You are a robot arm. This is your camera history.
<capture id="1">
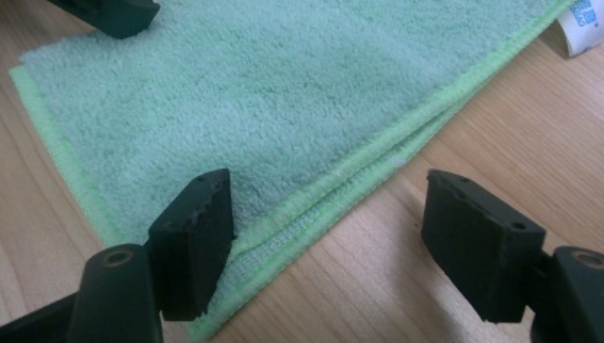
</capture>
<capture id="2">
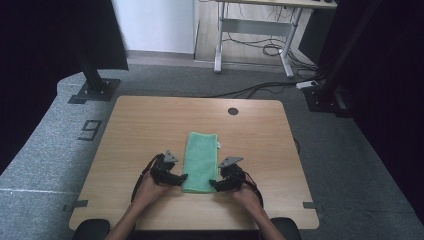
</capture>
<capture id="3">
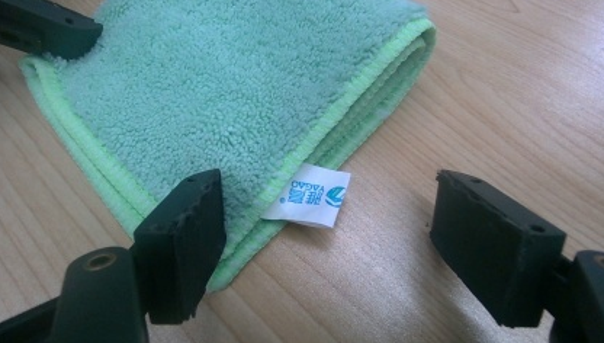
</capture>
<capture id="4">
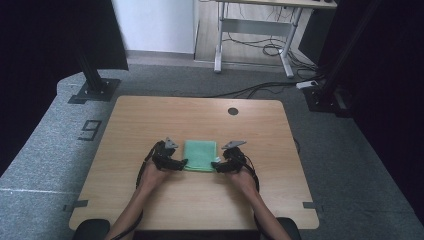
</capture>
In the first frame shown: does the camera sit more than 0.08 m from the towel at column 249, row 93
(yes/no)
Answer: yes
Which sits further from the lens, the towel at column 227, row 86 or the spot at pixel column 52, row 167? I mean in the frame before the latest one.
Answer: spot at pixel column 52, row 167
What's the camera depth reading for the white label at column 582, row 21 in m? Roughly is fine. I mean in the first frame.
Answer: 0.13
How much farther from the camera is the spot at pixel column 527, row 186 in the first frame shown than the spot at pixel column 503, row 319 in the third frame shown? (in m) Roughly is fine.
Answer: 0.05
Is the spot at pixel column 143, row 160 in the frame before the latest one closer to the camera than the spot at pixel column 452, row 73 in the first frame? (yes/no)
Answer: yes
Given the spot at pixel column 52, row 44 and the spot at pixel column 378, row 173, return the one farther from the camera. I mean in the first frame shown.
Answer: spot at pixel column 52, row 44
